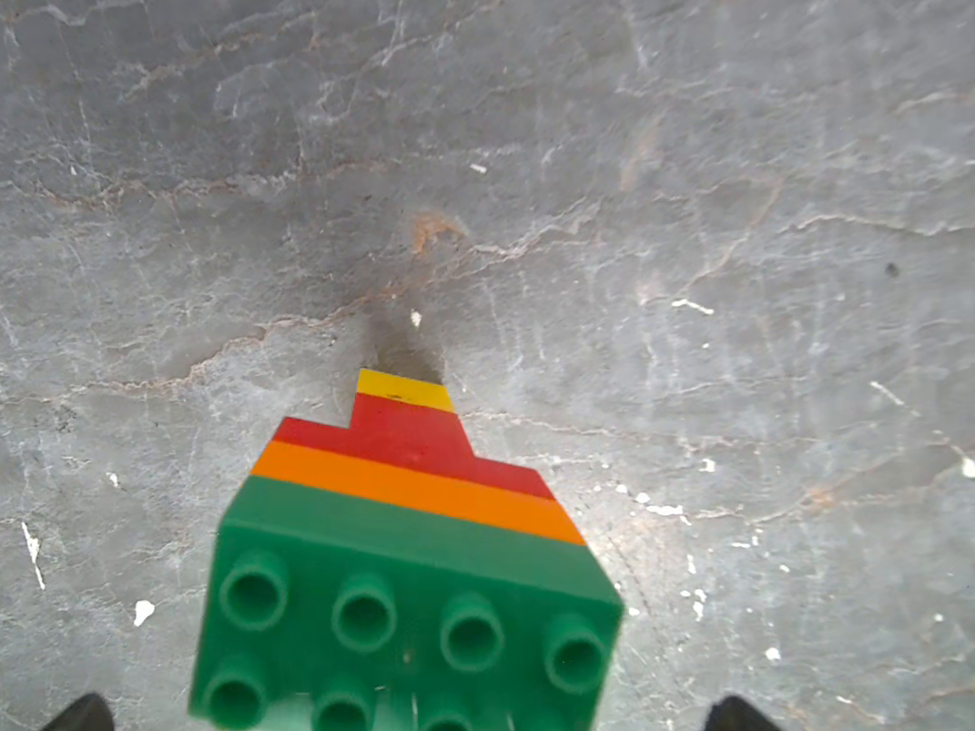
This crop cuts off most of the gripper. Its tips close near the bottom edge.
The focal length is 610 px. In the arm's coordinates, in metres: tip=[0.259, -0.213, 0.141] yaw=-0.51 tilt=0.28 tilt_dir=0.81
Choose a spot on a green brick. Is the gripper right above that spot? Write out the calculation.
Green brick: at (341, 566)
Going straight down, the gripper lands at: (412, 717)
Gap right in the picture ≈ -0.010 m
Gap up in the picture ≈ 0.026 m
Picture right, in the arm's axes = (cos(yaw), sin(yaw)) = (cos(-0.51), sin(-0.51)) = (0.873, -0.488)
Picture up, in the arm's axes = (-sin(yaw), cos(yaw)) = (0.488, 0.873)
Move = gap right × picture right + gap up × picture up = -0.010 × (0.873, -0.488) + 0.026 × (0.488, 0.873) = (0.004, 0.028) m
New position = tip + move = (0.259, -0.213) + (0.004, 0.028) = (0.263, -0.185) m
Length of the move = √(0.004² + 0.028²) = 0.028 m
Lined up (within 0.02 m)? 0.028 ≥ 0.02, so no
